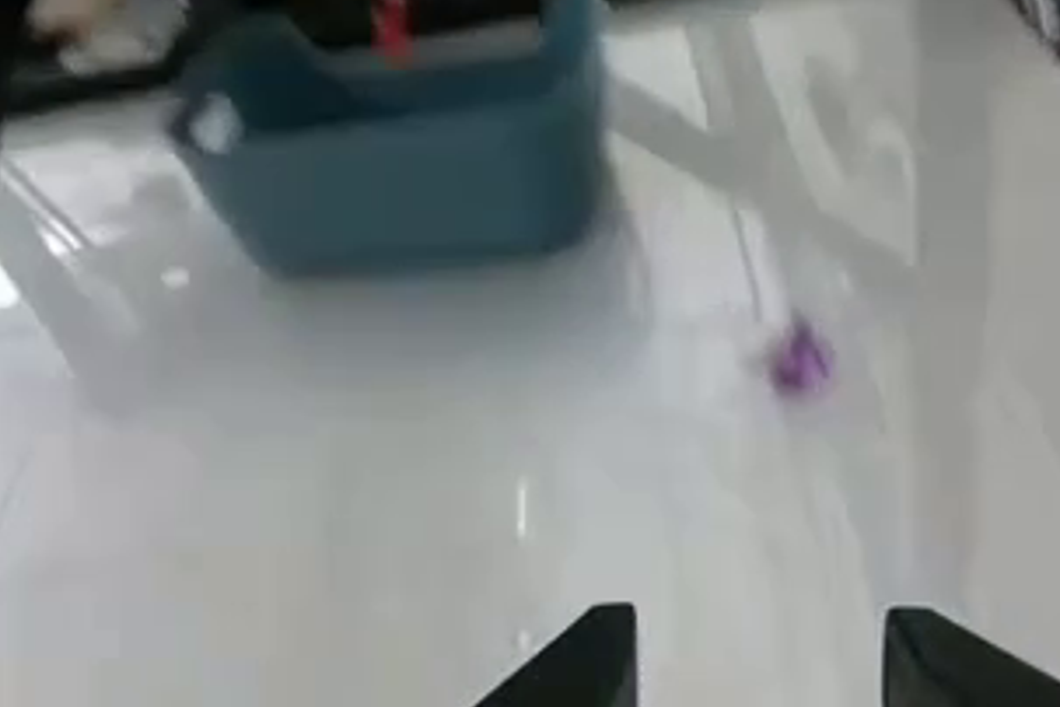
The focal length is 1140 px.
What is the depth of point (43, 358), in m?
0.41
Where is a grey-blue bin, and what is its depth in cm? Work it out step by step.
Pixel: (376, 166)
Edges: (187, 162), (600, 111)
Span in pixels = √((600 − 187)² + (162 − 111)²) = 416 px
True span ≈ 14.1 cm
Depth = focal length × true span ÷ span in pixels = 1140 × 14.1 ÷ 416 = 38.6 cm
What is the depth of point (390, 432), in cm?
35.4
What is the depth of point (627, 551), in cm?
30.6
